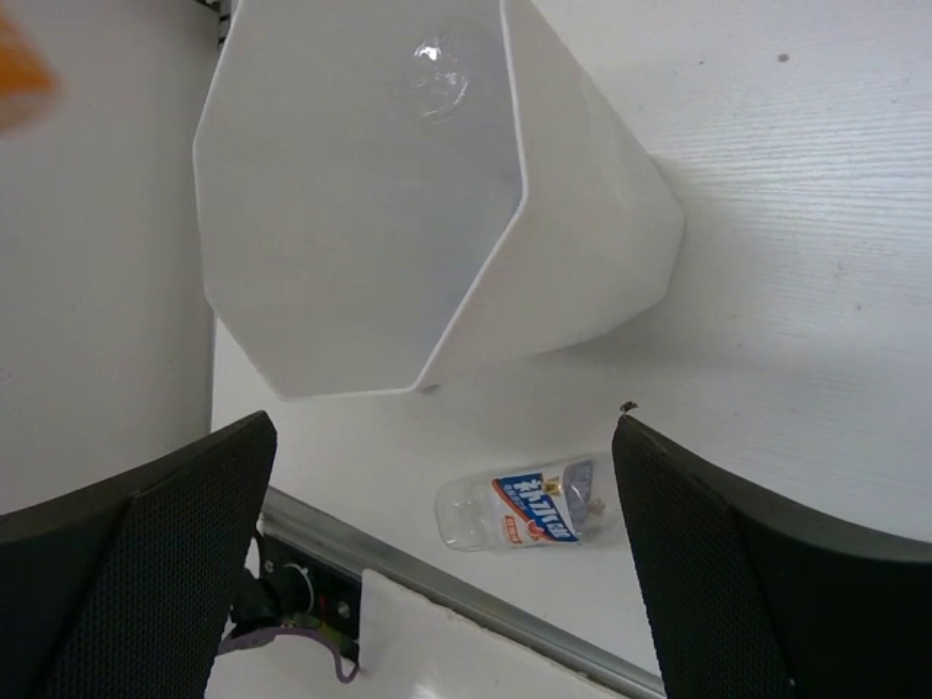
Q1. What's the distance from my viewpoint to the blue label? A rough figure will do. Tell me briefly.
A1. 46 cm or so.

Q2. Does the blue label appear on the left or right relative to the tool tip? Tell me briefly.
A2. Easy: right.

